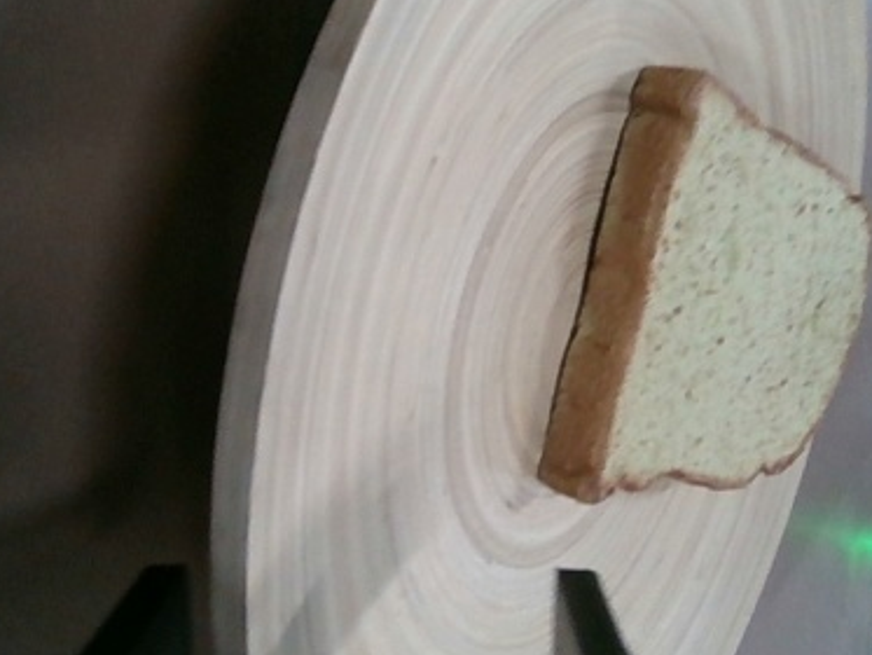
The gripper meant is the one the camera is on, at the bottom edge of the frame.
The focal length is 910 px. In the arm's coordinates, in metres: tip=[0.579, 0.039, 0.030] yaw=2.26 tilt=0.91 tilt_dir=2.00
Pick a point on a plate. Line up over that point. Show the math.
Plate: at (445, 338)
Going straight down, the gripper lands at: (344, 630)
Error right in the image: about 0.045 m
Error up in the image: about 0.043 m
Image right, in the arm's axes = (cos(yaw), sin(yaw)) = (cos(2.26), sin(2.26)) = (-0.636, 0.772)
Image up, in the arm's axes = (-sin(yaw), cos(yaw)) = (-0.772, -0.636)
Move = error right * image right + error up * image up = 0.045 * (-0.636, 0.772) + 0.043 * (-0.772, -0.636) = (-0.062, 0.007) m
Goal = tip + move = (0.579, 0.039) + (-0.062, 0.007) = (0.517, 0.046) m
Length of the move = sqrt((-0.062)^2 + 0.007^2) = 0.062 m
Already lined up (within 0.02 m)? 0.062 >= 0.02, so no
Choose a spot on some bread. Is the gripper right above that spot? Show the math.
Bread: at (723, 312)
Going straight down, the gripper lands at: (344, 630)
Error right in the image: about 0.145 m
Error up in the image: about 0.027 m
Image right, in the arm's axes = (cos(yaw), sin(yaw)) = (cos(2.26), sin(2.26)) = (-0.636, 0.772)
Image up, in the arm's axes = (-sin(yaw), cos(yaw)) = (-0.772, -0.636)
Move = error right * image right + error up * image up = 0.145 * (-0.636, 0.772) + 0.027 * (-0.772, -0.636) = (-0.113, 0.095) m
Goal = tip + move = (0.579, 0.039) + (-0.113, 0.095) = (0.466, 0.134) m
Length of the move = sqrt((-0.113)^2 + 0.095^2) = 0.148 m
Lined up (within 0.02 m)? 0.148 >= 0.02, so no
